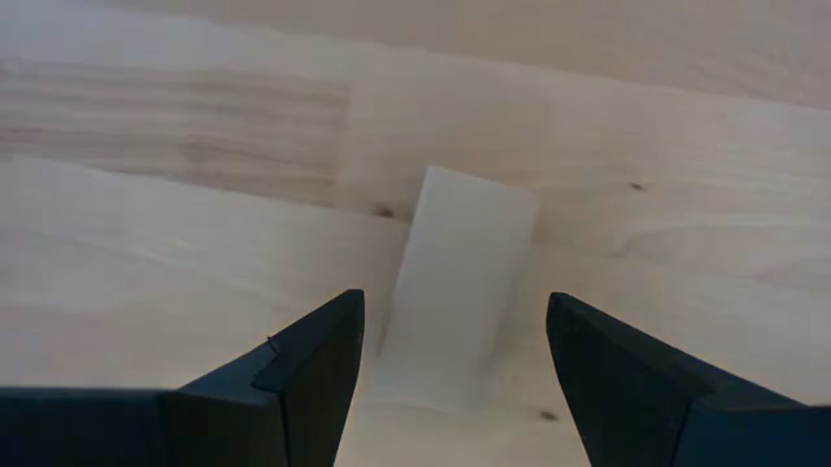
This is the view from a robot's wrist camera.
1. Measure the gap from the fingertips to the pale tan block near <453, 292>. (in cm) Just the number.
1.9
